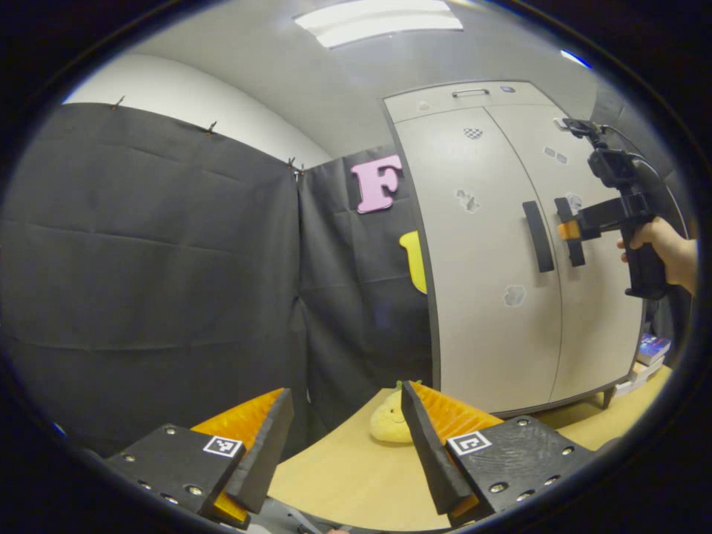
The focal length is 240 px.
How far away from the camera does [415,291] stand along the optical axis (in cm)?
100.4

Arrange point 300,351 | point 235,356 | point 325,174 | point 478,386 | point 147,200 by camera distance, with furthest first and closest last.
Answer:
point 325,174
point 300,351
point 235,356
point 147,200
point 478,386

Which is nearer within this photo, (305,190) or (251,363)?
(251,363)

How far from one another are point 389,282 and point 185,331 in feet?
2.80

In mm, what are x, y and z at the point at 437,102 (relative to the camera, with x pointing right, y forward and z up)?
(233, 477, 513)

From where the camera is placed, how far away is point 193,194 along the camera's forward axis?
719mm

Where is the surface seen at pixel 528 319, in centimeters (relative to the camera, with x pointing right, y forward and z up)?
(33.4, 35.9, -11.2)

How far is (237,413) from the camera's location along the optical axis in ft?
0.31

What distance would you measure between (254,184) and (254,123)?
1.07 meters

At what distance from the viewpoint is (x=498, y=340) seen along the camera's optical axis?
385 millimetres

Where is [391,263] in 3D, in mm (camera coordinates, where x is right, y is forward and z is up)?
(163, 1059, 17)

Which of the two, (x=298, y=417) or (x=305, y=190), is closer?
(x=298, y=417)

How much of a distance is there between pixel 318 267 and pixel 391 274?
1.170 ft

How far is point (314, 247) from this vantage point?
3.824 feet

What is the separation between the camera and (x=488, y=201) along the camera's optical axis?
0.42 m

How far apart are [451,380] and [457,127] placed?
0.66 meters

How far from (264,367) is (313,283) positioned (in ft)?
1.66

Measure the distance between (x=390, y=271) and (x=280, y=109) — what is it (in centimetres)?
215.8

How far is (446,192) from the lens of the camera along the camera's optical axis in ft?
1.50

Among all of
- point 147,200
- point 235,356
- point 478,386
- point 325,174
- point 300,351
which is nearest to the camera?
point 478,386

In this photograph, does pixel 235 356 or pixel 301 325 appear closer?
pixel 235 356

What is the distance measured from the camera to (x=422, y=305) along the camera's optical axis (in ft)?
3.24

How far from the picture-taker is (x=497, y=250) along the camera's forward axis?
1.324 ft
